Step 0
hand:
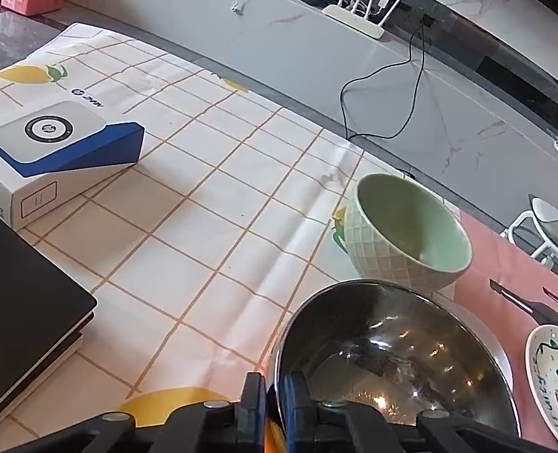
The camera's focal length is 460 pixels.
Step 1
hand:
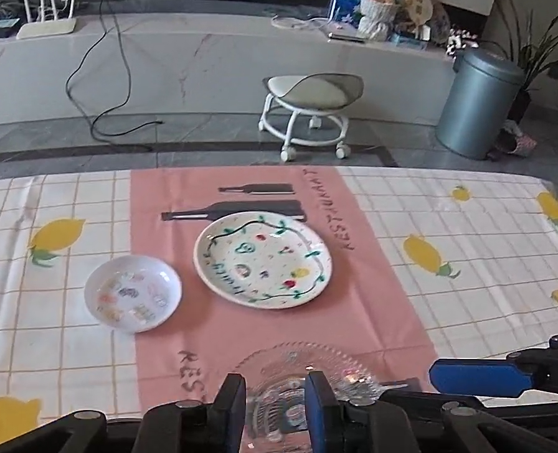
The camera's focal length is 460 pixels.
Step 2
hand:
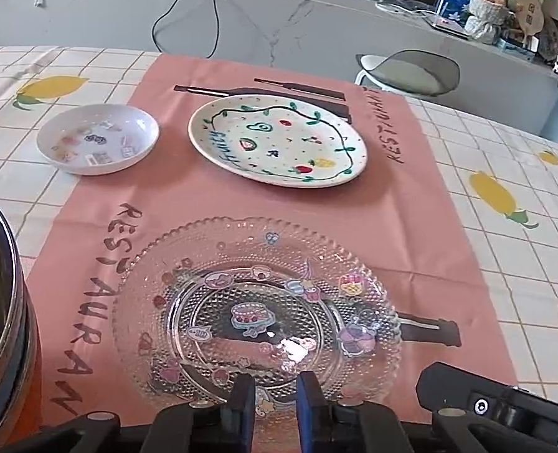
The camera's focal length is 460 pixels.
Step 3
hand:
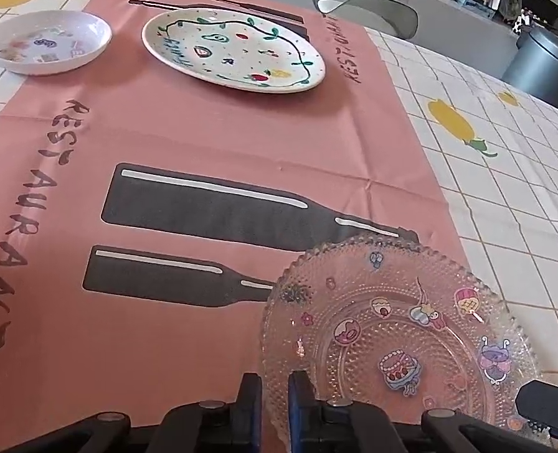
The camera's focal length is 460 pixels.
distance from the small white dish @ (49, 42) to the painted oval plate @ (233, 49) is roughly 146 millimeters
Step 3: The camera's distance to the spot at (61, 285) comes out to 179 millimeters.
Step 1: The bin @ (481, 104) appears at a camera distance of 1560 millimeters.
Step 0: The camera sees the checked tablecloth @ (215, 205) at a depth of 332 millimeters.
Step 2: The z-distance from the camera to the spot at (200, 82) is 460 millimeters.
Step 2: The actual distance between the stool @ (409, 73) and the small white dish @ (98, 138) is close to 1040 millimeters.
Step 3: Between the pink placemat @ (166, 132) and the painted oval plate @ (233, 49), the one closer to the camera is the pink placemat.
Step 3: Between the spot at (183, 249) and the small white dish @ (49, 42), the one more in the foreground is the spot at (183, 249).
